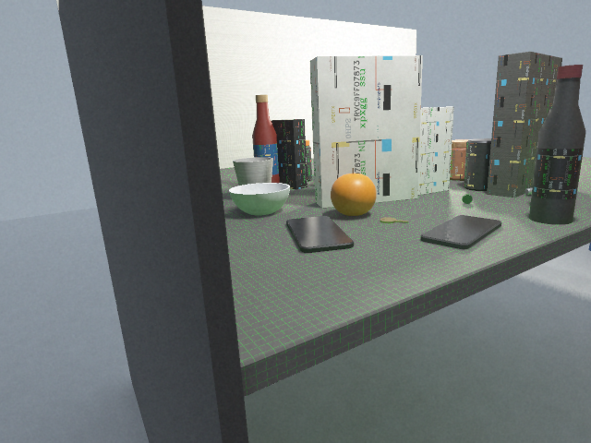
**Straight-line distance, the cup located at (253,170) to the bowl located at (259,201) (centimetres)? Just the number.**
16.3

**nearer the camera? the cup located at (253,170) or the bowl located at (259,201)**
bowl

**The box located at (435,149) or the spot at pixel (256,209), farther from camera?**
box located at (435,149)

